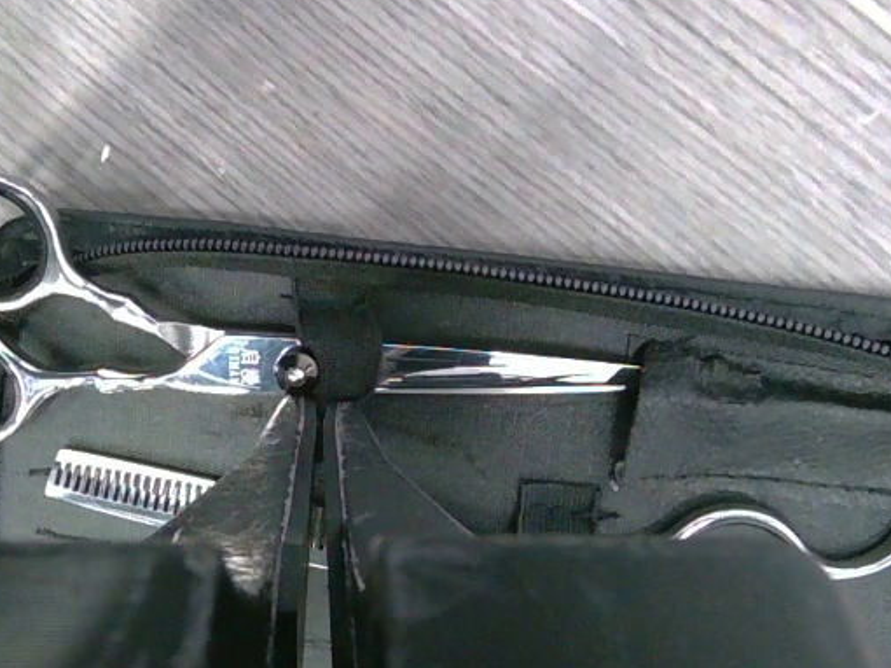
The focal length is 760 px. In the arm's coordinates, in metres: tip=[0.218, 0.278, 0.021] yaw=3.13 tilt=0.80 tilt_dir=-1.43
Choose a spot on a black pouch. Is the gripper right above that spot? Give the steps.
Black pouch: at (848, 411)
Going straight down, the gripper lands at: (330, 420)
Error right in the picture ≈ 0.098 m
Error up in the picture ≈ 0.004 m
Picture right, in the arm's axes = (cos(yaw), sin(yaw)) = (cos(3.13), sin(3.13)) = (-1.000, 0.012)
Picture up, in the arm's axes = (-sin(yaw), cos(yaw)) = (-0.012, -1.000)
Move = error right × picture right + error up × picture up = 0.098 × (-1.000, 0.012) + 0.004 × (-0.012, -1.000) = (-0.098, -0.003) m
Goal = tip + move = (0.218, 0.278) + (-0.098, -0.003) = (0.120, 0.275) m
Length of the move = √((-0.098)² + (-0.003)²) = 0.098 m
Lined up (within 0.02 m)? 0.098 ≥ 0.02, so no
